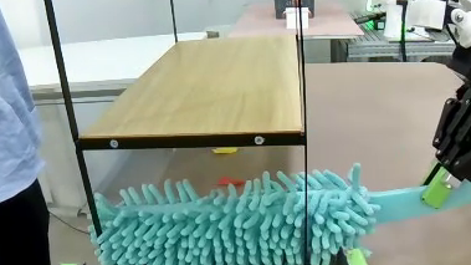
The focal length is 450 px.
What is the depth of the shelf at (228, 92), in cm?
48.2
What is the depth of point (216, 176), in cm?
63.2
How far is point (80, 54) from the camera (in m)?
1.610
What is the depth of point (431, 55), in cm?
175.4
